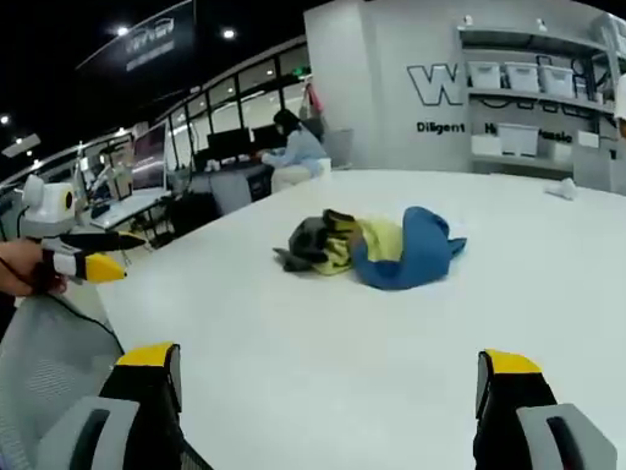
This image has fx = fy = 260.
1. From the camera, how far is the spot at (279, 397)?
21.7 cm
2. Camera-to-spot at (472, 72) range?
146.8 cm
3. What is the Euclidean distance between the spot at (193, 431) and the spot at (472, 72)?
239.5 cm
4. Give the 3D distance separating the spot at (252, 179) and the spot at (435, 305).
226.8 cm
